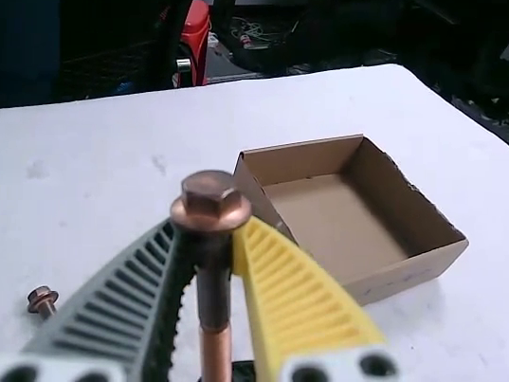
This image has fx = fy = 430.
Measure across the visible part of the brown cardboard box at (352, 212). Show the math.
Real size ≈ 17.4 cm
Opposite edges: (277, 147), (430, 279)
Size in the image = √((430 − 277)² + (279 − 147)²) = 202 px
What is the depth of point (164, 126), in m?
0.485
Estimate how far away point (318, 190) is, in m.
0.453
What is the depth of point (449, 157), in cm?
55.7
